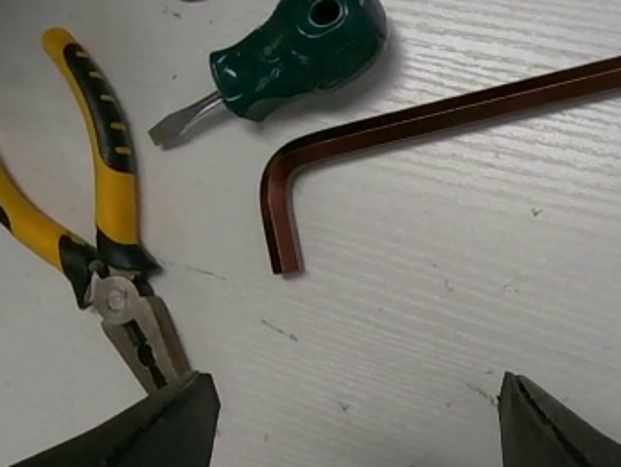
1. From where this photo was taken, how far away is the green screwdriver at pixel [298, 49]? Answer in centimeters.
roughly 23.8 cm
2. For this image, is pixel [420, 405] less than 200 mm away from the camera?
no
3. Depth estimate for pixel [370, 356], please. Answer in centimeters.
roughly 25.3 cm
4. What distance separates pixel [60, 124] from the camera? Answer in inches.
roughly 11.5 in
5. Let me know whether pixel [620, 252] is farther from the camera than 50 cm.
no
